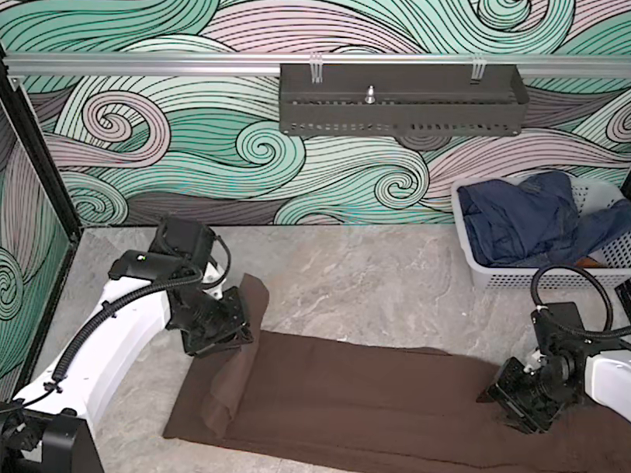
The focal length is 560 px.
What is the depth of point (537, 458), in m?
0.899
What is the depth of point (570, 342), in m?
0.698
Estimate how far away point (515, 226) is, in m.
1.140
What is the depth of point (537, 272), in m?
0.855
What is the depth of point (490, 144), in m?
1.145
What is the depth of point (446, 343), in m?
1.064
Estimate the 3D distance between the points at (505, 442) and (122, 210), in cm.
92.0
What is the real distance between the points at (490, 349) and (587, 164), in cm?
46.7
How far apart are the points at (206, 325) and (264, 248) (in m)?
0.505
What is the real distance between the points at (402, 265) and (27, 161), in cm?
77.6
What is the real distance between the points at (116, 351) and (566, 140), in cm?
99.0
